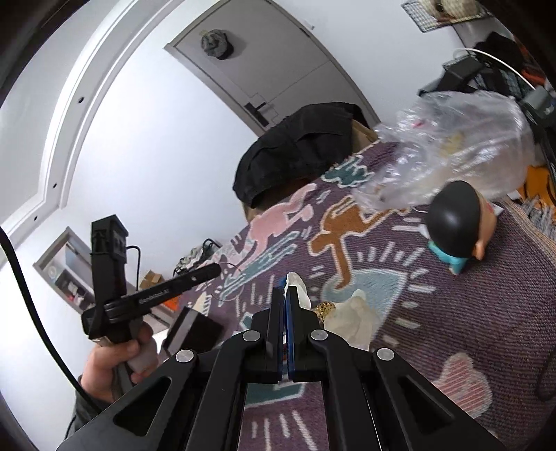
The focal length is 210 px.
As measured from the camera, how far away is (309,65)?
1.21 meters

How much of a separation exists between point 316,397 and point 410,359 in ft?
0.34

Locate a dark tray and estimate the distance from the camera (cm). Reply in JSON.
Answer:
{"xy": [196, 331], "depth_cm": 34.4}

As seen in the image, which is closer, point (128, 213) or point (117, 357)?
point (117, 357)

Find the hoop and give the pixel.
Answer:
(228, 281)

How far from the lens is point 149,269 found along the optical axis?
7.802 feet

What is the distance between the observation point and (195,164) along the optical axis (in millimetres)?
1673

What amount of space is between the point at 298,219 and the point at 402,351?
0.36m

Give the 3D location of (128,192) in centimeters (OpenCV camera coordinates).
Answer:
(-158.8, -48.3, 176.6)

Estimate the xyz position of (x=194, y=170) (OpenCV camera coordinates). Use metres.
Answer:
(-0.767, -0.598, 1.705)

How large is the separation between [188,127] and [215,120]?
0.800 feet

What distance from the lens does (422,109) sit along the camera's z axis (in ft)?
0.74

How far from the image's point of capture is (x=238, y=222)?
6.610 ft

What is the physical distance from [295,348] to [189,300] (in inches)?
24.41

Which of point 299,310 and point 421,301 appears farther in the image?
point 421,301

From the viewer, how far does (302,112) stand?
2.035 feet

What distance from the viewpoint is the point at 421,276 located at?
19.1cm

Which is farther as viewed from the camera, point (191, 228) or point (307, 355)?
point (191, 228)

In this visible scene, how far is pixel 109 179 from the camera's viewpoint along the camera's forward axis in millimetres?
1657
